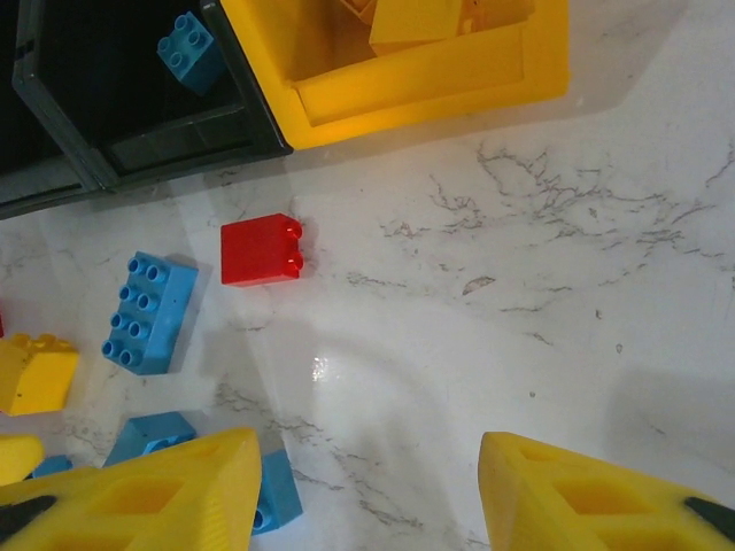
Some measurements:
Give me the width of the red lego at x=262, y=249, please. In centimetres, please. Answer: about 4.2 centimetres
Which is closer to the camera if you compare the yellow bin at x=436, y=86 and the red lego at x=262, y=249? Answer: the yellow bin
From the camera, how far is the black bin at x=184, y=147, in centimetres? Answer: about 22.7 centimetres
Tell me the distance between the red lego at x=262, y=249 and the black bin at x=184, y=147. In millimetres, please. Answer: about 66 millimetres
